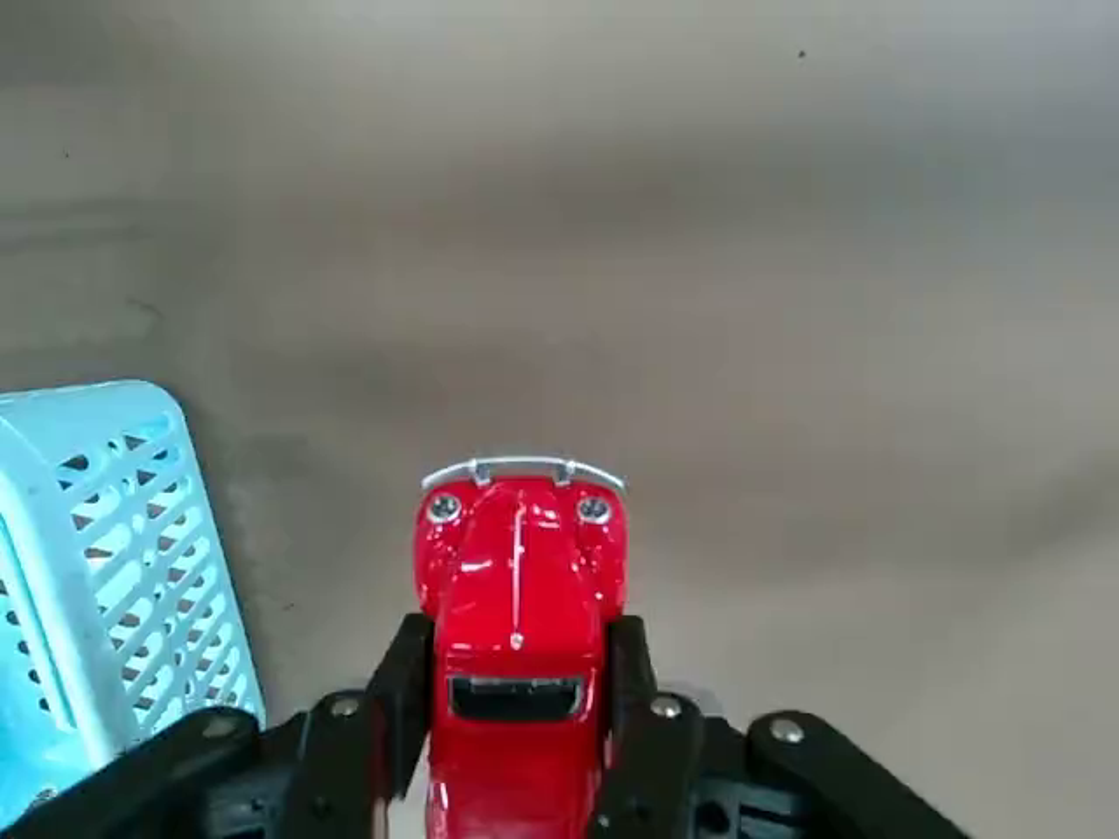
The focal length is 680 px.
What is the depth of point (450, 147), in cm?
37.1
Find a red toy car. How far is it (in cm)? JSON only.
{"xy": [518, 558], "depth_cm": 14.0}
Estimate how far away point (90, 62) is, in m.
0.35
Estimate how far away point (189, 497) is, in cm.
38.5
